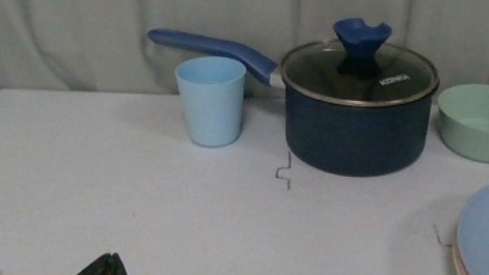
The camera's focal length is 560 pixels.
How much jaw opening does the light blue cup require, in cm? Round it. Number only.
6
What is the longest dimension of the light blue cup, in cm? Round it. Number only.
10
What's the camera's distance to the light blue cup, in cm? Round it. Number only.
64
